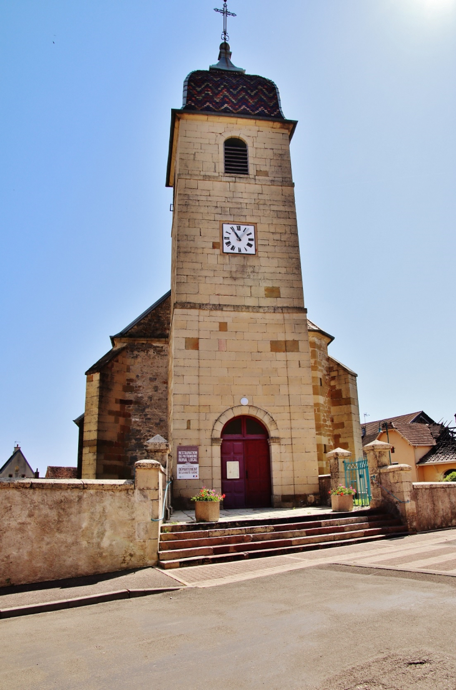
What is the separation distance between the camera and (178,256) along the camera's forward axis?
602 inches

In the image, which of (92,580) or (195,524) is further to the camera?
(195,524)

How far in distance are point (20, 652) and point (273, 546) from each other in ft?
17.6

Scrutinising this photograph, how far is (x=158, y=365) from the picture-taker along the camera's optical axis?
18.4 meters

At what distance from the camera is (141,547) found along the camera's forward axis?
25.9ft

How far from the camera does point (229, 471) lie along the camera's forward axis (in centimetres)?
1403

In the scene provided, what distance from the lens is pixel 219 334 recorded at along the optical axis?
48.8 ft

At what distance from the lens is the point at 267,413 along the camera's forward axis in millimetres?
14445

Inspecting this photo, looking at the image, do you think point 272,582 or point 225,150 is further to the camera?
point 225,150

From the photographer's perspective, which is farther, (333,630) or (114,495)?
(114,495)

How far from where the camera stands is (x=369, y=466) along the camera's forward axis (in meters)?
12.0

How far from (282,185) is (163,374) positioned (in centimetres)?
778

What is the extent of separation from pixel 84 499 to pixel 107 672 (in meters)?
4.06

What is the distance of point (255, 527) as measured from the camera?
9.59 m

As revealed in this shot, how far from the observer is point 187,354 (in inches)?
569

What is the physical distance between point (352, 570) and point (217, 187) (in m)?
12.7

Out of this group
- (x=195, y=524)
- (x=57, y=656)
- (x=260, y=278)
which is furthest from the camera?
(x=260, y=278)

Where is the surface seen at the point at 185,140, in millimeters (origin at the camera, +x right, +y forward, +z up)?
(-1417, 16703, 6753)

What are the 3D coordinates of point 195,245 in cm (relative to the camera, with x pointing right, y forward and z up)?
(-99, 1559, 308)

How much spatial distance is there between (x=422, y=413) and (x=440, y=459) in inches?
325

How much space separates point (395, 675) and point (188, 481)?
10.3 meters

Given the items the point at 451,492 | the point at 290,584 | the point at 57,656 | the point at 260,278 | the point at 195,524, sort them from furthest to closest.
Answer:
the point at 260,278
the point at 451,492
the point at 195,524
the point at 290,584
the point at 57,656

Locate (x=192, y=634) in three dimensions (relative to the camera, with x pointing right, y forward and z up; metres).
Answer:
(-0.32, 4.53, -2.59)
